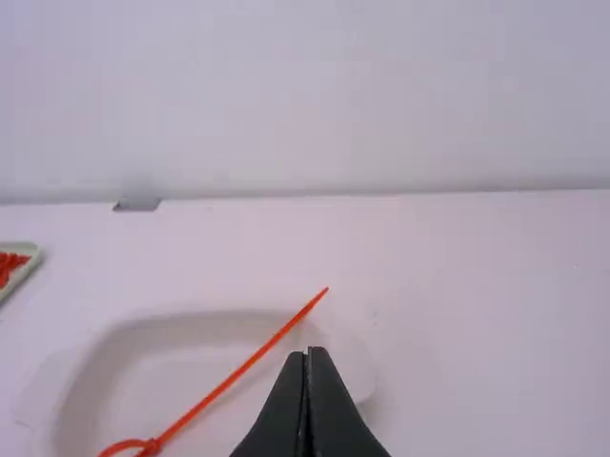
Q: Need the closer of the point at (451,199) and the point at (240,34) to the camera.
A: point at (240,34)
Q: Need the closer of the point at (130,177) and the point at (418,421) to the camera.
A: point at (418,421)
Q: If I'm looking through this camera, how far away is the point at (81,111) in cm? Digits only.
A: 52.2
